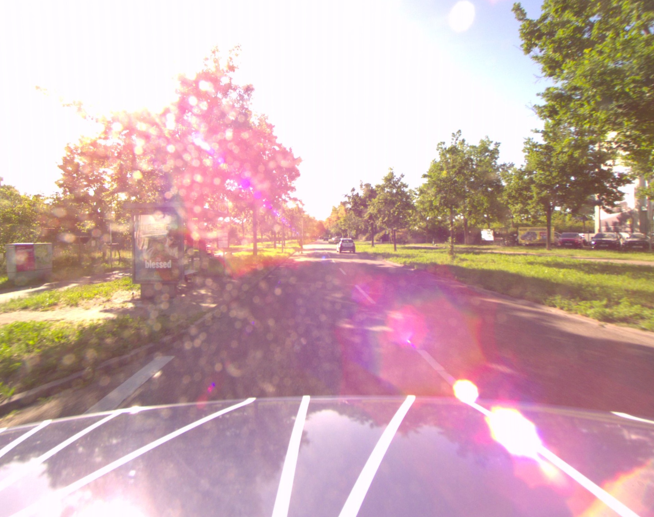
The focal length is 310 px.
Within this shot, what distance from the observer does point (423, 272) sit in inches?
572

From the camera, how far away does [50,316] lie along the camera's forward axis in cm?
640

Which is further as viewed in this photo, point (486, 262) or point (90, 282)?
point (486, 262)

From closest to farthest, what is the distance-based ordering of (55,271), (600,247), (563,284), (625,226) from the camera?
(563,284) < (55,271) < (600,247) < (625,226)

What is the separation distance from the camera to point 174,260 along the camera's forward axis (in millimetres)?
7712

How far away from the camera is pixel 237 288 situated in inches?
412

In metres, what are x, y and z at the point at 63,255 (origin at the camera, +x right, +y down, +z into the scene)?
(-16.38, -0.21, 18.16)

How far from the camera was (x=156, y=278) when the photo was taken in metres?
7.71

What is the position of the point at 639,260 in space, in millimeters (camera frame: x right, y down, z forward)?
(16018, 19, 17174)

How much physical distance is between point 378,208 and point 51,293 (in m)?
25.0

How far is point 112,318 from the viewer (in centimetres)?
640

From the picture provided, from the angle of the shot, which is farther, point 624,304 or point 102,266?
point 102,266

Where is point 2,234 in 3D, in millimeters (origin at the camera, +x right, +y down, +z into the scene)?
(-19090, -1373, 16851)

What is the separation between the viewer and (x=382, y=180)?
28856 mm

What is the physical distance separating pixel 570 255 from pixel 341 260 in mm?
14480

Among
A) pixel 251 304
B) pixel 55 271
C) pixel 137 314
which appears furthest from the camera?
pixel 55 271

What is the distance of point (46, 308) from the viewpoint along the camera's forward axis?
6.67m

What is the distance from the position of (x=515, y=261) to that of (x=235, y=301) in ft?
49.7

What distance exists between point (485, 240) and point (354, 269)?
35.4 meters

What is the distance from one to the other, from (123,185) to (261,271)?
21.7ft

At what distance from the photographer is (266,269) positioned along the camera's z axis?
1560cm

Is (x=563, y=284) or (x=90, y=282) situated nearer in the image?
(x=563, y=284)

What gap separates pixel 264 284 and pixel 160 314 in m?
5.45
